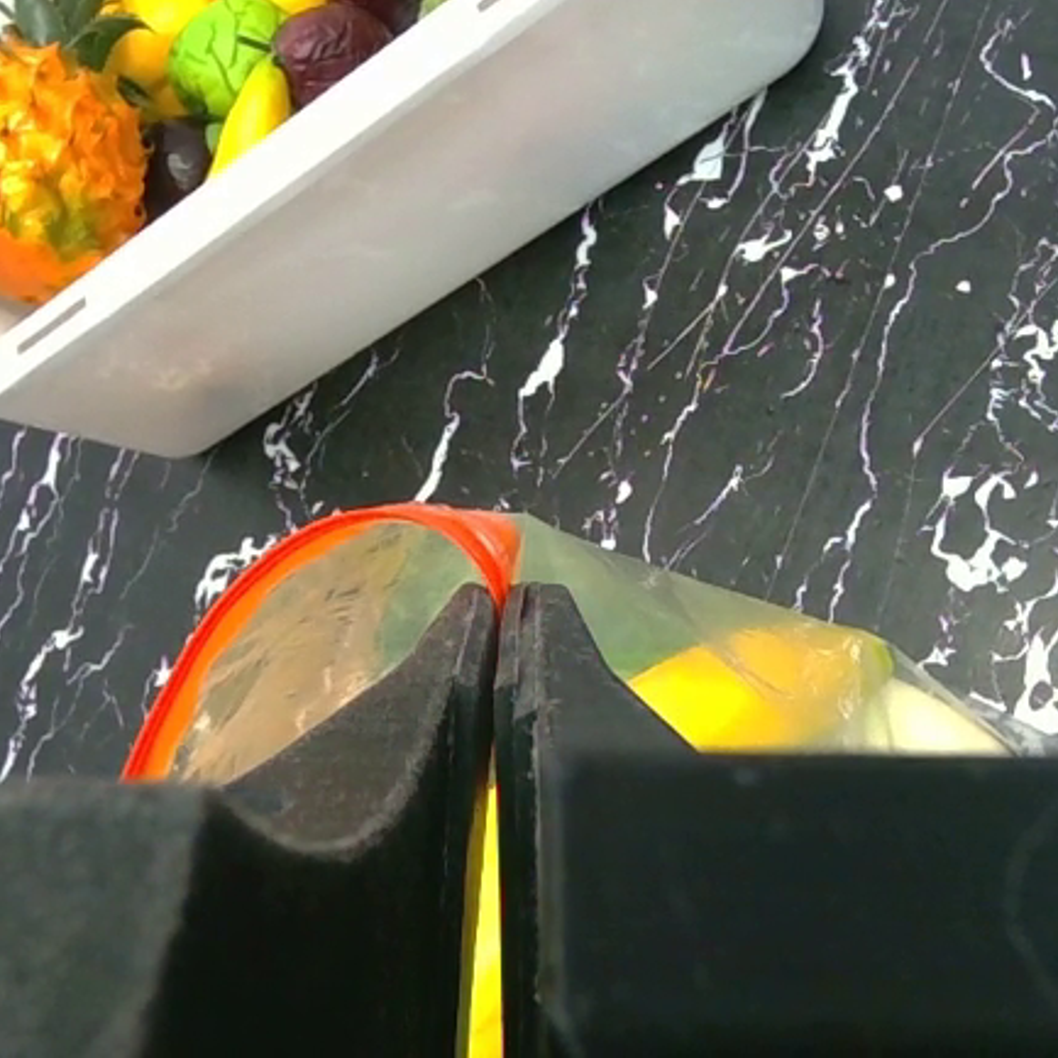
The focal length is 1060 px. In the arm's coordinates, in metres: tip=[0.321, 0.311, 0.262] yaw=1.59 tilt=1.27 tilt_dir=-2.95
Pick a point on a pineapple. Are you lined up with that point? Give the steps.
Pineapple: at (15, 201)
Spot straight below the gripper: (879, 748)
Gap right in the image ≈ -0.286 m
Gap up in the image ≈ 0.221 m
Image right, in the arm's axes = (cos(yaw), sin(yaw)) = (cos(1.59), sin(1.59)) = (-0.019, 1.000)
Image up, in the arm's axes = (-sin(yaw), cos(yaw)) = (-1.000, -0.019)
Move = gap right × image right + gap up × image up = -0.286 × (-0.019, 1.000) + 0.221 × (-1.000, -0.019) = (-0.216, -0.290) m
New position = tip + move = (0.321, 0.311) + (-0.216, -0.290) = (0.105, 0.021) m
Distance to move = √((-0.216)² + (-0.290)²) = 0.362 m
Lined up (within 0.02 m)? 0.362 ≥ 0.02, so no
